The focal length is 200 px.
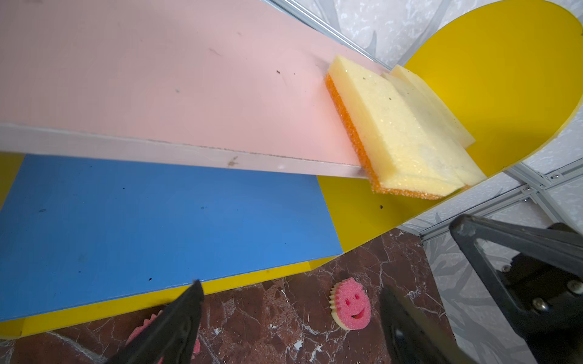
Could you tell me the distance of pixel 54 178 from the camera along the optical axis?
27.4 cm

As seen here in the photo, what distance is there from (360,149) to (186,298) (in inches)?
4.83

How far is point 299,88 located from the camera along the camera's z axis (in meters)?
0.152

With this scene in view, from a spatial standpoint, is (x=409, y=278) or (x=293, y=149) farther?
(x=409, y=278)

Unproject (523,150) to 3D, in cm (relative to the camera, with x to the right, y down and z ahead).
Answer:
(25.0, -3.1, 21.8)

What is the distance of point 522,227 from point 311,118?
0.533 ft

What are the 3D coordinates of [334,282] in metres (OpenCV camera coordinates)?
(0.120, 0.255, 0.552)

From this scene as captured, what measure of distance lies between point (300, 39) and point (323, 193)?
1.110ft

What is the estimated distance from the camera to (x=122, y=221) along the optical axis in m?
0.283

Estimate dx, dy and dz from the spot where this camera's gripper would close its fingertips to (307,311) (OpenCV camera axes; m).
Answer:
(0.042, 0.235, 0.384)

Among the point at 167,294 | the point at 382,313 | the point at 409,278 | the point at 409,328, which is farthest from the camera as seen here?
the point at 409,278

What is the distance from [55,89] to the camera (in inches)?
2.74

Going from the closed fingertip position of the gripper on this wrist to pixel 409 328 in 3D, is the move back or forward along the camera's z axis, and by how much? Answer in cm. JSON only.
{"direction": "back", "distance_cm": 2.3}

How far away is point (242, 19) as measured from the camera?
169 millimetres

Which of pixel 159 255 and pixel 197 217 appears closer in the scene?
pixel 159 255

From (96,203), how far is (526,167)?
948mm

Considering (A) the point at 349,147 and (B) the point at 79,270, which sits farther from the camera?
(B) the point at 79,270

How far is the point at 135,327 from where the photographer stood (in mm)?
338

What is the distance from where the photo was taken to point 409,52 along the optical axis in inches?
15.58

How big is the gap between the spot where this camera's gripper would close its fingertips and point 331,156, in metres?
0.077

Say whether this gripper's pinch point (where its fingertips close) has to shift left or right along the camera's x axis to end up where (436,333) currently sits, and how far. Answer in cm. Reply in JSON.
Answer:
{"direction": "right", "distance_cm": 4.7}

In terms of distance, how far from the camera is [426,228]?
2.836ft

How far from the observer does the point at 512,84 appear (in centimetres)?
22.6

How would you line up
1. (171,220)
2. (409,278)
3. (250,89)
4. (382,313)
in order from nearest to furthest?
1. (382,313)
2. (250,89)
3. (171,220)
4. (409,278)

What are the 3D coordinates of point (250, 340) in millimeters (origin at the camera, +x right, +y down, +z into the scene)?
(-79, 291, 399)

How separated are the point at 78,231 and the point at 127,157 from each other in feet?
0.920

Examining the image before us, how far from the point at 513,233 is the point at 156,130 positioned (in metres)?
0.215
